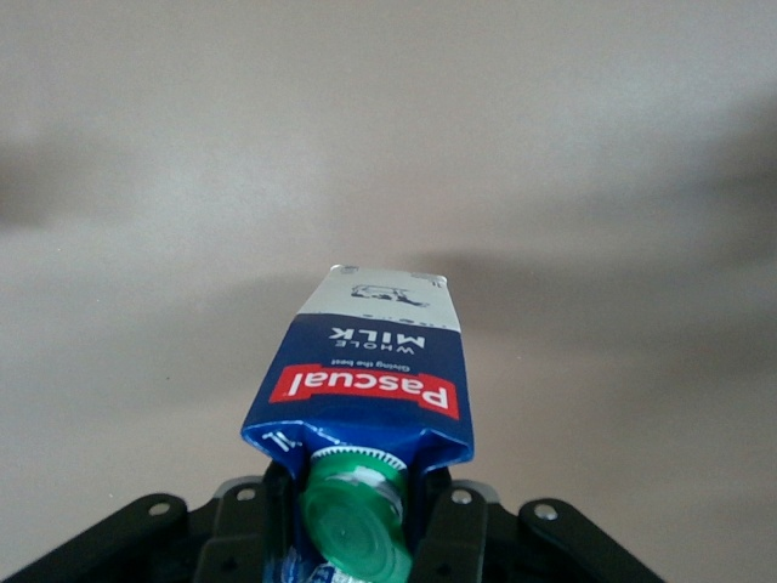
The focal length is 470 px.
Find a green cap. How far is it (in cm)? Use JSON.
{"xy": [352, 498], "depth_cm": 11.6}
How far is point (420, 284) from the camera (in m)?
0.235
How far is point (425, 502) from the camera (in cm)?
12.5
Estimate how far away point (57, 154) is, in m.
0.431
